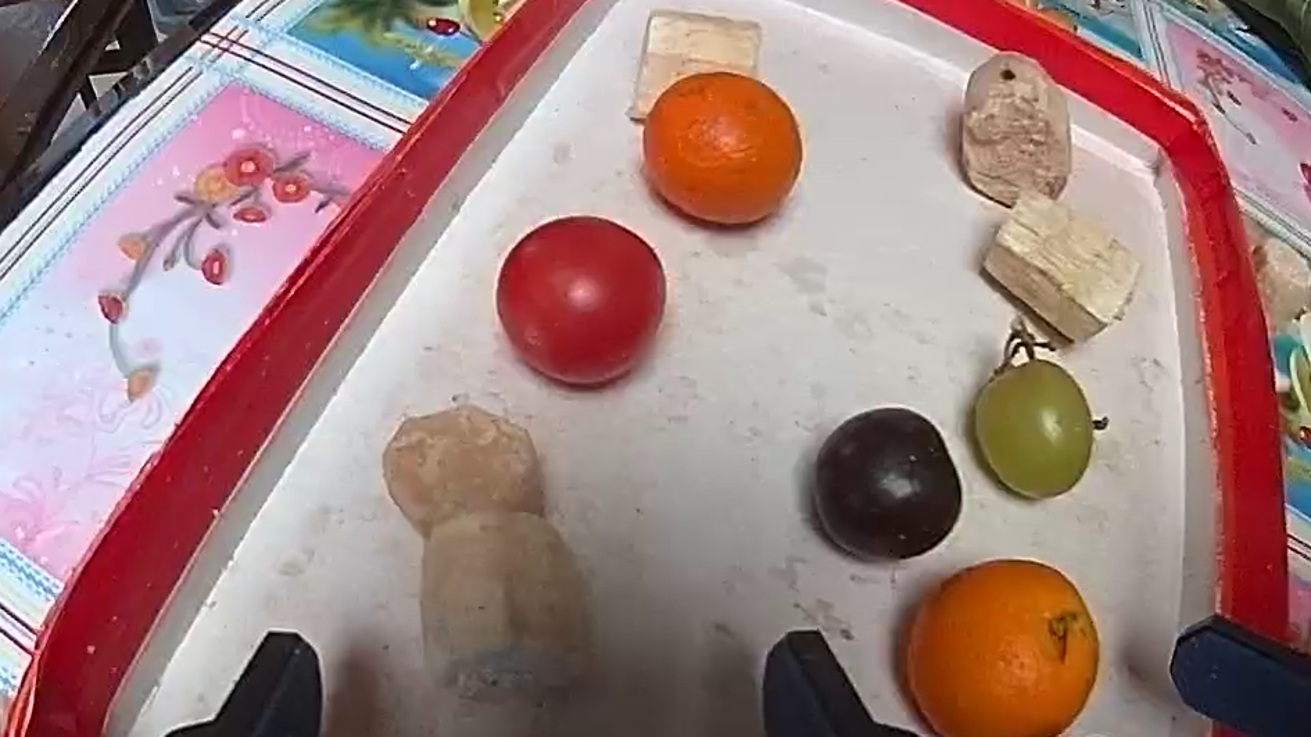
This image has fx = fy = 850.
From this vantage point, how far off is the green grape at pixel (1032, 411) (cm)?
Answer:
It's 14.5 cm away.
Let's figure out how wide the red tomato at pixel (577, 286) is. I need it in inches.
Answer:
Something like 1.2 in.
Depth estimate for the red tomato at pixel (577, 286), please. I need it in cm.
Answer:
Close to 14.7 cm.
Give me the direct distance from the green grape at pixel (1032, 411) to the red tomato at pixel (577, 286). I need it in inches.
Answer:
~3.6 in
